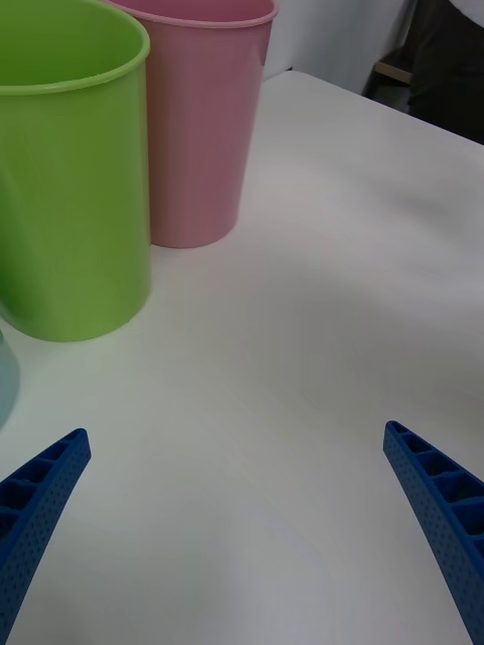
depth of the surface at (353, 162)
A) 629mm B) 1646mm C) 1018mm
A)

Which of the two, the surface at (399, 311) or the surface at (230, 105), is further from the camera?
A) the surface at (230, 105) B) the surface at (399, 311)
B)

depth of the surface at (218, 208)
A) 206mm B) 936mm C) 439mm D) 1995mm
C)

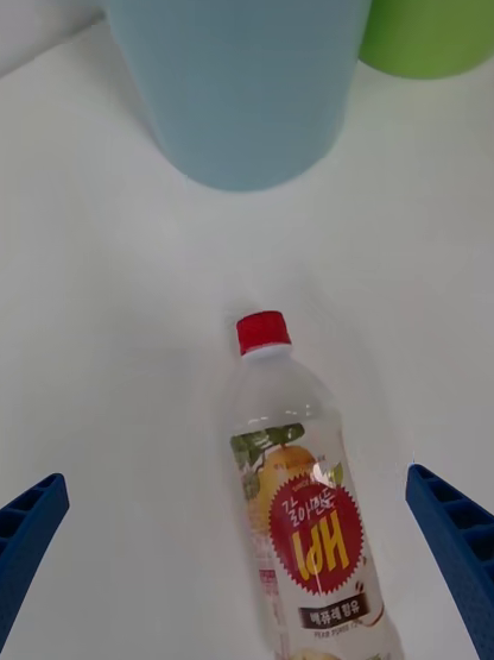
depth of the surface at (415, 610)
A) 264mm B) 488mm
A)

Which of the two, the surface at (63, 649) or the surface at (404, 123), is further from the camera?
A) the surface at (404, 123) B) the surface at (63, 649)
A)

depth of the surface at (353, 588)
A) 871mm B) 116mm C) 227mm D) 445mm
C)

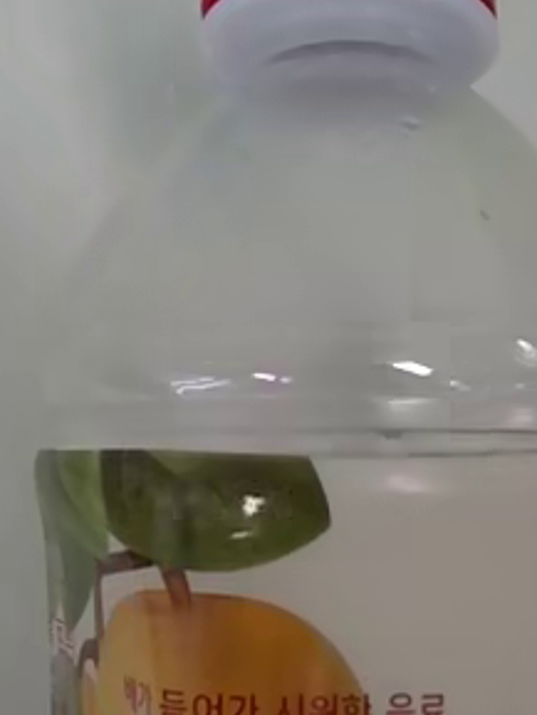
depth of the surface at (53, 258)
A) 184mm B) 282mm
A)

depth of the surface at (117, 157)
A) 1928mm B) 190mm C) 891mm D) 412mm
B)

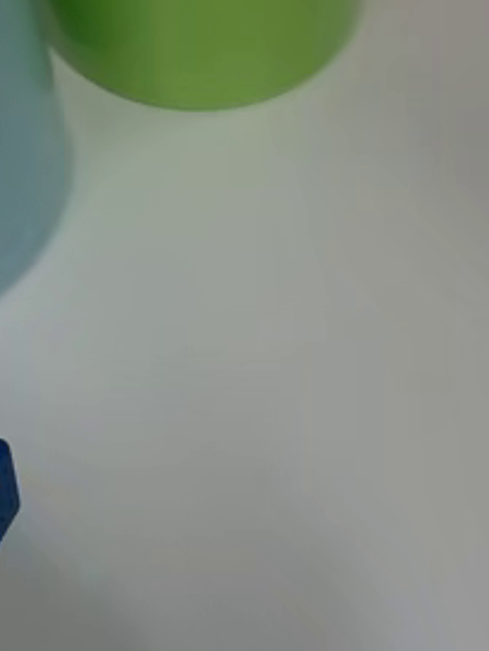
depth of the surface at (130, 70)
A) 801mm B) 3462mm C) 385mm D) 1666mm
C)

depth of the surface at (208, 287)
A) 368mm B) 715mm
A)

